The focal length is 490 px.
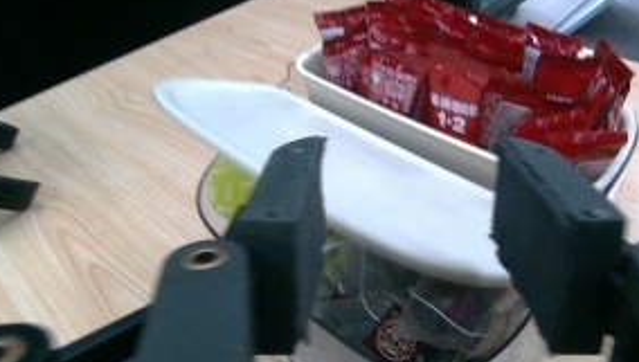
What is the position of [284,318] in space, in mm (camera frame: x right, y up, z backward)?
(-5, -21, -78)

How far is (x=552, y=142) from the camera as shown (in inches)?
6.37

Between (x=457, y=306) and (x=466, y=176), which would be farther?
(x=466, y=176)

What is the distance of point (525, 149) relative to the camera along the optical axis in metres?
0.089

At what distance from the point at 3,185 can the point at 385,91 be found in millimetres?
310

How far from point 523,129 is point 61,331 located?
29.3 cm

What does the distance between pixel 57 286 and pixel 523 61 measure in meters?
0.319

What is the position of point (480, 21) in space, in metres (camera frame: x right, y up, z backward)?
(0.074, 0.074, -0.215)

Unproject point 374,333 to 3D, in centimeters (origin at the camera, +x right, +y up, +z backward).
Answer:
(1.9, -5.2, -16.9)

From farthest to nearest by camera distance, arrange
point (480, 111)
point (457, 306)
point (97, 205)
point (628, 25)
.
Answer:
point (628, 25) → point (97, 205) → point (480, 111) → point (457, 306)

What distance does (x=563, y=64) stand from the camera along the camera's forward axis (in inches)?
7.43

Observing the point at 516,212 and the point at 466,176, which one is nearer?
the point at 516,212

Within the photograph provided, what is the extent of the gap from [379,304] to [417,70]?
95mm

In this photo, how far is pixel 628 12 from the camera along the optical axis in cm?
177.5

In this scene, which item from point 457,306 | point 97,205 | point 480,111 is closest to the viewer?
point 457,306

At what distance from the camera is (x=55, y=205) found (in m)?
0.405

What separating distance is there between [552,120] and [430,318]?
8.3 centimetres

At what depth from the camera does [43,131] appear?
0.486 m

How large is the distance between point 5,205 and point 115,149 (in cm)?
9.3

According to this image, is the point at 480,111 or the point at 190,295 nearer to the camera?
the point at 190,295

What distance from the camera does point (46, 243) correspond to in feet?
1.233

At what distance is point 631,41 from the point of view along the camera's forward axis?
1618 millimetres

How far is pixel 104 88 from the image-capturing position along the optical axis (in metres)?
0.530
